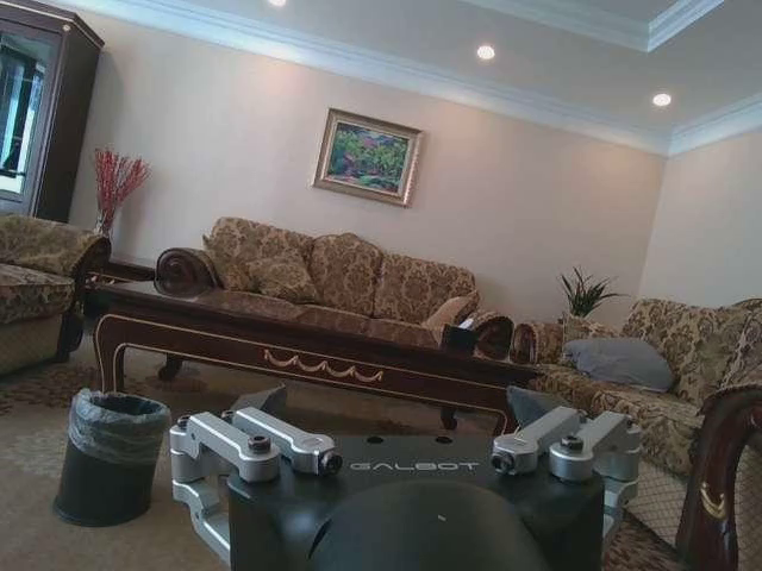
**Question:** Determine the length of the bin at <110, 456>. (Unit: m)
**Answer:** The longest side of the bin at <110, 456> is approximately 0.338 meters.

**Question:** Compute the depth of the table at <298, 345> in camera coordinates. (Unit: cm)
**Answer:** Seen from the camera, the table at <298, 345> lies at a depth of 174.9 centimeters.

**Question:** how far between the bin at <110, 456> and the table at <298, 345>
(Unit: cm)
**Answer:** Going straight from the bin at <110, 456> to the table at <298, 345> covers 74.6 centimeters.

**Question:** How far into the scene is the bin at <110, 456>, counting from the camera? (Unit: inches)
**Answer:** The estimated depth of the bin at <110, 456> from the camera is 44.2 inches.

